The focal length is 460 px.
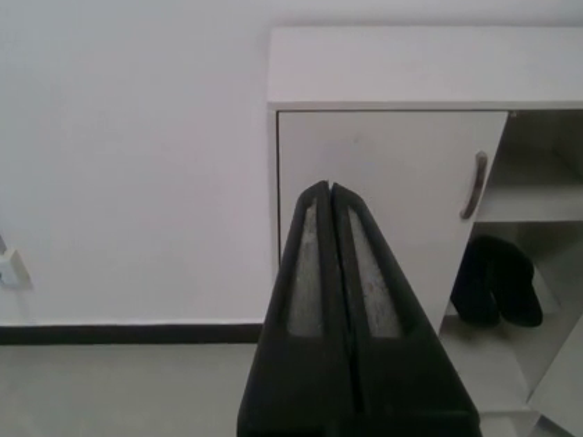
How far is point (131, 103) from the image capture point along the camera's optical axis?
840 millimetres

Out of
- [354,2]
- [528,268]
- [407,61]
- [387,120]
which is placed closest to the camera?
[387,120]

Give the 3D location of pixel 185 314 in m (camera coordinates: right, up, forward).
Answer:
(-0.286, -0.257, 1.219)

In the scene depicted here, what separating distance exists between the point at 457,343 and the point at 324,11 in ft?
2.652

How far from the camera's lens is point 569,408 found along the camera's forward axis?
902 mm

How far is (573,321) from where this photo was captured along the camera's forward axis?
82.4 cm

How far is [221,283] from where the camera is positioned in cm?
115.1

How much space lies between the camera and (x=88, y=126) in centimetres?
86.6

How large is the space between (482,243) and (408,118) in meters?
0.568

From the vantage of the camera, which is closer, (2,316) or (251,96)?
(251,96)

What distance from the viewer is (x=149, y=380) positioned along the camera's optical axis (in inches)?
46.81

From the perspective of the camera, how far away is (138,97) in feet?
2.738

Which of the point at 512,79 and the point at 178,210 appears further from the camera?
the point at 178,210

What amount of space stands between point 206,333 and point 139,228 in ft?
1.272

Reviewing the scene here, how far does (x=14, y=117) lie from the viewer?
0.849m

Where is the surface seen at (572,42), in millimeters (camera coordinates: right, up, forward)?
(439, 276, 702)

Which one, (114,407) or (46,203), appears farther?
(114,407)

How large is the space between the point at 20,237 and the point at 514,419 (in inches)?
48.48

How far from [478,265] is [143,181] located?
28.29 inches

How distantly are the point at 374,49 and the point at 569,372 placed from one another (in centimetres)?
71.3

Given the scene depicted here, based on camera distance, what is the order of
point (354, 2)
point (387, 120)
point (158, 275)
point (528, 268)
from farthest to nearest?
1. point (158, 275)
2. point (528, 268)
3. point (354, 2)
4. point (387, 120)

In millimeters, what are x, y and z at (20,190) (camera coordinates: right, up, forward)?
(-572, 58, 951)

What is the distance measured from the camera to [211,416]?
1.127 metres
